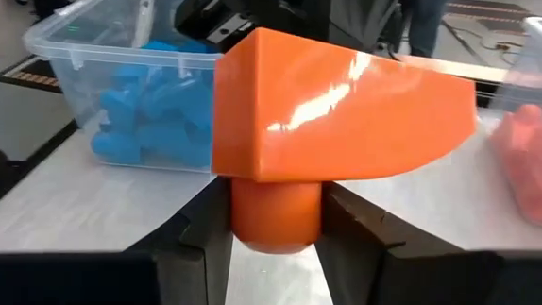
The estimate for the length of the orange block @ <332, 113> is 8.8 cm.
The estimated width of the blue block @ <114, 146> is 5.4 cm.
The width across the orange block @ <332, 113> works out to 3.5 cm.
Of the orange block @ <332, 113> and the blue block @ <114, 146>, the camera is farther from the blue block.
